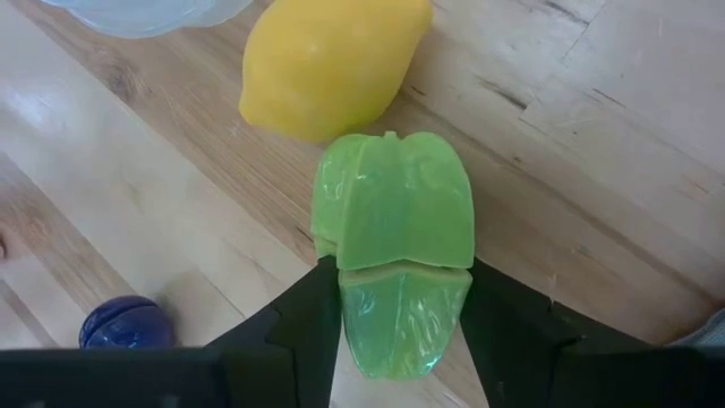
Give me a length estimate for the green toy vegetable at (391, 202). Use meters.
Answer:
Roughly 0.064 meters.
